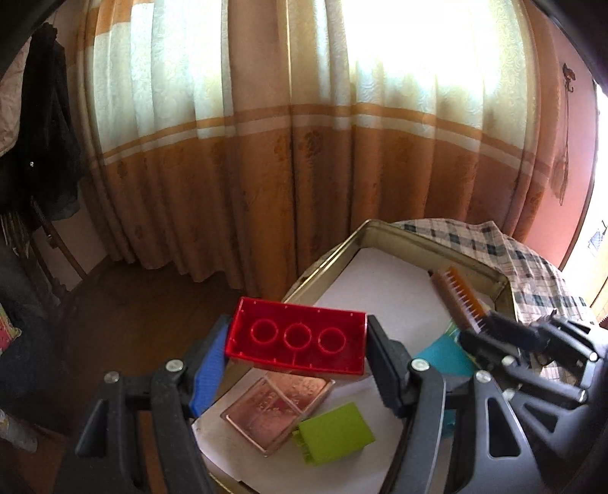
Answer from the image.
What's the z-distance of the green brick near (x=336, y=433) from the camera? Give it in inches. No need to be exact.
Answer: 4 inches
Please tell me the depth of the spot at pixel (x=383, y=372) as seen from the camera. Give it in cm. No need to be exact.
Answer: 8 centimetres
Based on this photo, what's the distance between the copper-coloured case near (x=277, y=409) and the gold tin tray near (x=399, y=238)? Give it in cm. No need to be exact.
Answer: 23 centimetres
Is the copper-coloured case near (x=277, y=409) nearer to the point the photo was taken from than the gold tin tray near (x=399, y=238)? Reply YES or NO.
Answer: YES
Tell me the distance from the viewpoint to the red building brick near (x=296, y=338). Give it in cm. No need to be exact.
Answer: 10 centimetres
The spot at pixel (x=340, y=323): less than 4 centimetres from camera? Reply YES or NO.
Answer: NO
